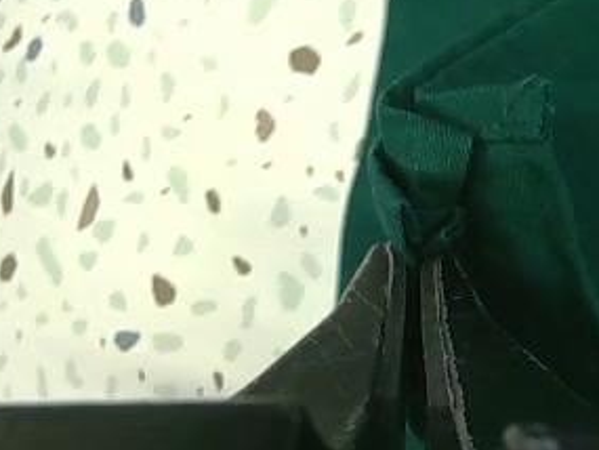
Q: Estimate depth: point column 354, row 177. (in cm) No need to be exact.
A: Approx. 39cm
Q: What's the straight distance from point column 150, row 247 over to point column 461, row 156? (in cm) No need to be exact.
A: Approx. 34cm
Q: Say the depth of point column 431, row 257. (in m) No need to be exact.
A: Approx. 0.14m
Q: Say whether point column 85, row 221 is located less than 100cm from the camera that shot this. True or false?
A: True
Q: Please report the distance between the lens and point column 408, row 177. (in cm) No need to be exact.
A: Approx. 15cm
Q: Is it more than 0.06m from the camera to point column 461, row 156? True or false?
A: True
